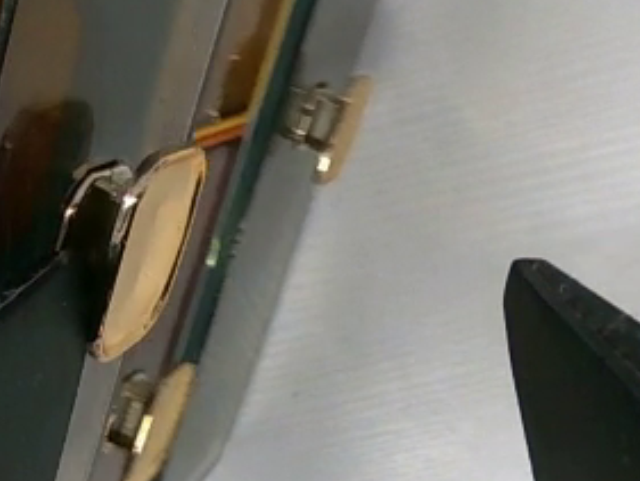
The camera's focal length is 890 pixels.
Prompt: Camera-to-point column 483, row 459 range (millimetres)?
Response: 358 millimetres

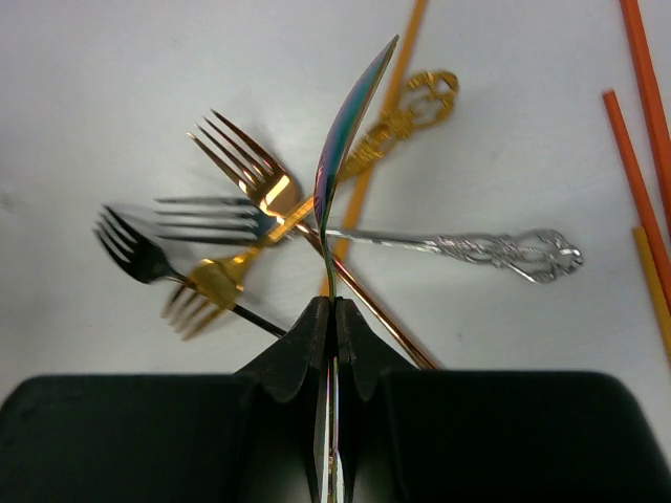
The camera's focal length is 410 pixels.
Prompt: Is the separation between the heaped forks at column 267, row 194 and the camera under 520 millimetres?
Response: yes

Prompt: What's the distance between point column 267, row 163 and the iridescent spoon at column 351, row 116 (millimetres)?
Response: 88 millimetres

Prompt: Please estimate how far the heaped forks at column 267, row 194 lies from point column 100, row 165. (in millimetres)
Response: 103 millimetres

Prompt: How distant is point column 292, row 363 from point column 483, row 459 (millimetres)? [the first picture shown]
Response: 85 millimetres

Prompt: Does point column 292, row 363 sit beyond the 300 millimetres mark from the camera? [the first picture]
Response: yes

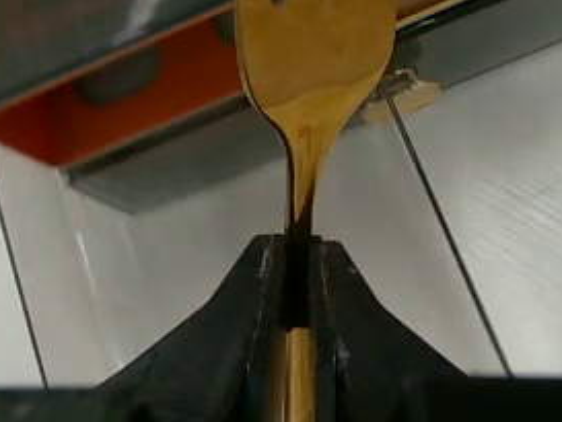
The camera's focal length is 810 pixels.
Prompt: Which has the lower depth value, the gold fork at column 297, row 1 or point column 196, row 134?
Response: the gold fork at column 297, row 1

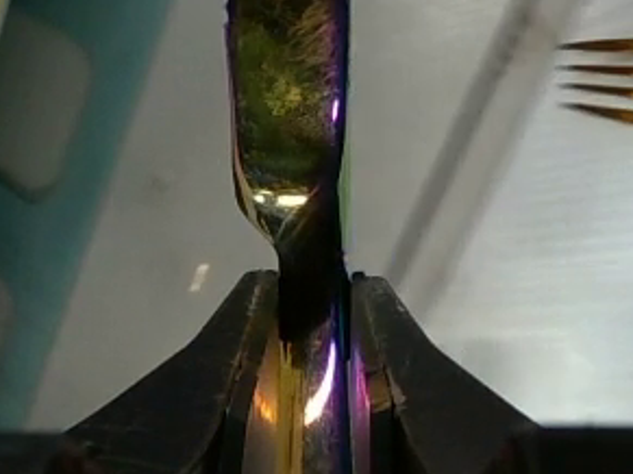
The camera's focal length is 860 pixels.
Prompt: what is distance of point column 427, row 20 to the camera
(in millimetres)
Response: 267 millimetres

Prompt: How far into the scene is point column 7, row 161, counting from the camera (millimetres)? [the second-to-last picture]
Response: 496 millimetres

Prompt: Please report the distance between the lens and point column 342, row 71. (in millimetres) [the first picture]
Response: 312 millimetres

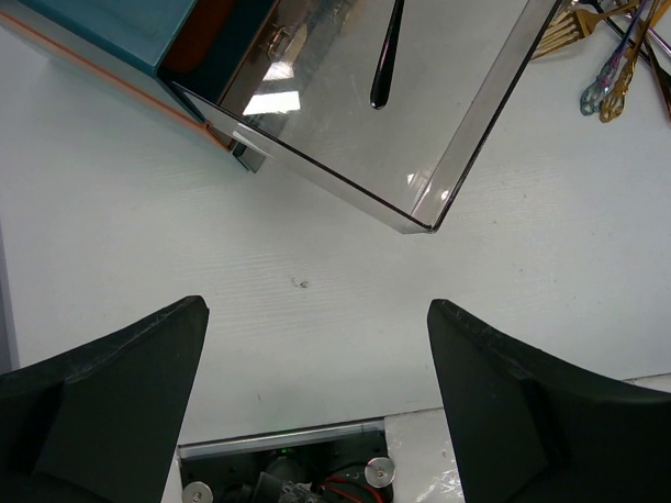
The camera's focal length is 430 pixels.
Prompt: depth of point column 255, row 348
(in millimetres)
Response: 414 millimetres

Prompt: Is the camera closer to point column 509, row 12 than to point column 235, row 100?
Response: no

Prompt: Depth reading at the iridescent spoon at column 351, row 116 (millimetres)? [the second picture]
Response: 130 millimetres

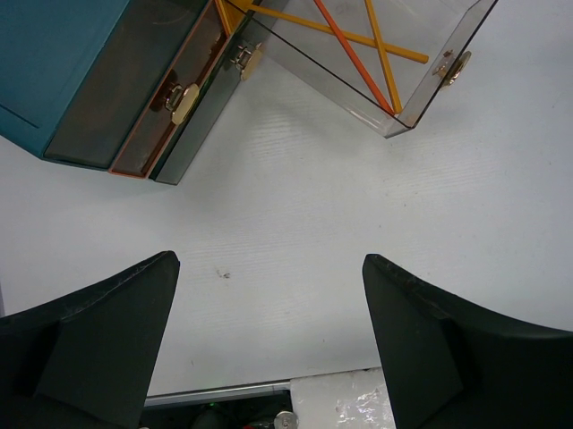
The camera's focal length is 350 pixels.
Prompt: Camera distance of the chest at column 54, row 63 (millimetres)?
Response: 193 millimetres

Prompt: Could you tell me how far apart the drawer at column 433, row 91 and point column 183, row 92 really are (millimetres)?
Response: 216 millimetres

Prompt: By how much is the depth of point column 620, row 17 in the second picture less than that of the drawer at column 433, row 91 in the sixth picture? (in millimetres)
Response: 125 millimetres

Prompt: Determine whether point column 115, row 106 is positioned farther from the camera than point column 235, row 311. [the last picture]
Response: no

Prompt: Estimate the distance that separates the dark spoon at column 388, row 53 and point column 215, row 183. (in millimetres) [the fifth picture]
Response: 221 millimetres

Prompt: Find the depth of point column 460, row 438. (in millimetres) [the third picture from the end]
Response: 79 millimetres

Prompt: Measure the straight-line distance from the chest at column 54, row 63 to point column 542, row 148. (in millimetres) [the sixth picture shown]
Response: 495 millimetres

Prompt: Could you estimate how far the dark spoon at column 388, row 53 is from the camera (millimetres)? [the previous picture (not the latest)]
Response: 264 millimetres

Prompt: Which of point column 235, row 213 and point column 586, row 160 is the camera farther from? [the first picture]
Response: point column 586, row 160

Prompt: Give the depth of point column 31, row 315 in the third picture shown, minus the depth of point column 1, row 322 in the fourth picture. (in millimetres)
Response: 96 millimetres

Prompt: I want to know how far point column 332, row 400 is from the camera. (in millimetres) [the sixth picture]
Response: 427 millimetres

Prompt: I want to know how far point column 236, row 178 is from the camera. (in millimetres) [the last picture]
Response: 426 millimetres

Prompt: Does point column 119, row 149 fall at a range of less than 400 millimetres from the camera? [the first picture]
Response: yes

